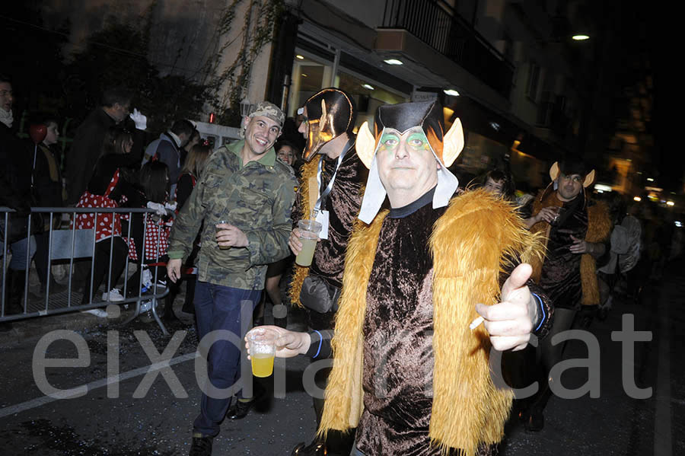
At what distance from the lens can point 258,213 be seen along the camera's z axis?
12.2ft

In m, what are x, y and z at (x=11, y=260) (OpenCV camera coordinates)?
(-3.28, 0.32, 5.33)

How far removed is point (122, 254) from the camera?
222 inches

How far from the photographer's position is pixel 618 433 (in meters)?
4.86

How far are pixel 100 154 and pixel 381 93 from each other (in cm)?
1013

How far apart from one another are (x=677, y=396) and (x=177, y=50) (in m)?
9.88

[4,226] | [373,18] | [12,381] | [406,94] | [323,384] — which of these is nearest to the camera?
[323,384]

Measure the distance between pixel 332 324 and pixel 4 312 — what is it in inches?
127

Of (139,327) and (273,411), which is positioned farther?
(139,327)

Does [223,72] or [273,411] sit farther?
[223,72]

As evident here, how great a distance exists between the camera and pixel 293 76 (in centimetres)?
1140

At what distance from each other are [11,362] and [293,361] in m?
2.53

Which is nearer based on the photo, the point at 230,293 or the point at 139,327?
the point at 230,293

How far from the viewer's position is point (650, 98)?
45906mm

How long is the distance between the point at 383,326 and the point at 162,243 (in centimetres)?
445

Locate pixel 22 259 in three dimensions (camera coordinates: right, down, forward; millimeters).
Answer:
(-3164, 308, 5312)

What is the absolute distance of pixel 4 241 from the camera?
5.00 meters

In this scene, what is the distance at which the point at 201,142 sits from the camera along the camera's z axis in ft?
23.5

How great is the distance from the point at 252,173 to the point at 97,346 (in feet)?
8.73

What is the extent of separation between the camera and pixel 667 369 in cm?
739

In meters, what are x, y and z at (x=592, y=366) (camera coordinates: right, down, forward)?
(3.27, 1.81, 7.04)

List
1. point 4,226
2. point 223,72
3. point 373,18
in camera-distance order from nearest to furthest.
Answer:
point 4,226 → point 223,72 → point 373,18

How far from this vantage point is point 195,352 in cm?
536
